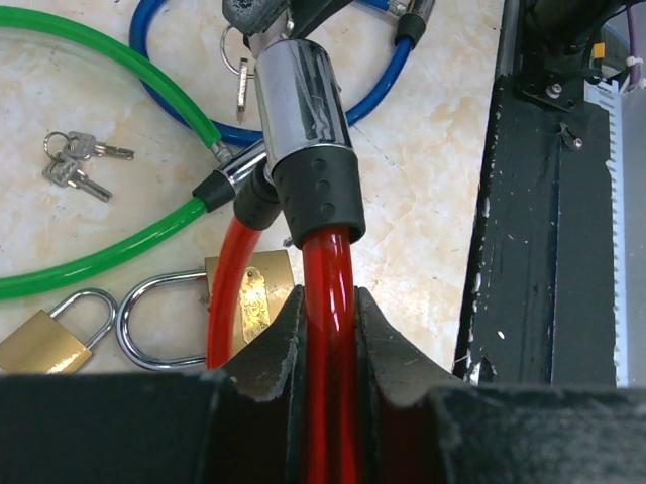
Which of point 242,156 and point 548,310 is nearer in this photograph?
point 242,156

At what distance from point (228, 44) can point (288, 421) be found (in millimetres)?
329

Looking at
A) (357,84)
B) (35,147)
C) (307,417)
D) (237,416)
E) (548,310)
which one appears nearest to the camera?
(237,416)

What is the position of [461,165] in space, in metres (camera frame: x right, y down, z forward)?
(0.111, -0.061, 0.347)

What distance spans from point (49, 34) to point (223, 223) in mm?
179

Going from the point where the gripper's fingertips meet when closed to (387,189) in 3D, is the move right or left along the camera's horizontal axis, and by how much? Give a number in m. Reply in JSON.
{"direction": "right", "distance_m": 0.044}

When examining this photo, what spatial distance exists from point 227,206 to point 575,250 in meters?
0.269

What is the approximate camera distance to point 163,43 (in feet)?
1.045

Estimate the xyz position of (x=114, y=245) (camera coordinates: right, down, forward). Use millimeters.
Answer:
(-117, 2, 246)

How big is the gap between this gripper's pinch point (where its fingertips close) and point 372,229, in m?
0.164

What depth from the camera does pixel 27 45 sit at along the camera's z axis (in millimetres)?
292

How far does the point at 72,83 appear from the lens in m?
0.291

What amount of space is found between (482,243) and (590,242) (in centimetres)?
9.9

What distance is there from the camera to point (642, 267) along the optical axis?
0.349m

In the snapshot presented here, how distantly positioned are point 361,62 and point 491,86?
123 mm

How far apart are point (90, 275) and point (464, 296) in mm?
241

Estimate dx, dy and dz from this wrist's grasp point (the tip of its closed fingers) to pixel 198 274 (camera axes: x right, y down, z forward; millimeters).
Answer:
(-77, 0, 111)

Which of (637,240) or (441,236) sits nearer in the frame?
(441,236)

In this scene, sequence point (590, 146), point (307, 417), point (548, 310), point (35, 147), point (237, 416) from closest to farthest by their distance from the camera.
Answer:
point (237, 416), point (307, 417), point (35, 147), point (548, 310), point (590, 146)

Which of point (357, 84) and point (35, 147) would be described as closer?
point (35, 147)

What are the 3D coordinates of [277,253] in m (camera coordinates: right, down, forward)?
(-0.028, 0.007, 0.269)

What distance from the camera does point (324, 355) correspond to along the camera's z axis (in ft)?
0.347

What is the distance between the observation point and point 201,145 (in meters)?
0.297

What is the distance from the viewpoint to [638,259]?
351 millimetres

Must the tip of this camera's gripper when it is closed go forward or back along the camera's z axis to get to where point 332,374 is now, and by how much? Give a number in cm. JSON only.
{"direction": "back", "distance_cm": 4.5}

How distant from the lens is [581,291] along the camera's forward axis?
32.6 cm

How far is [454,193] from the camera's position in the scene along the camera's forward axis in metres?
0.336
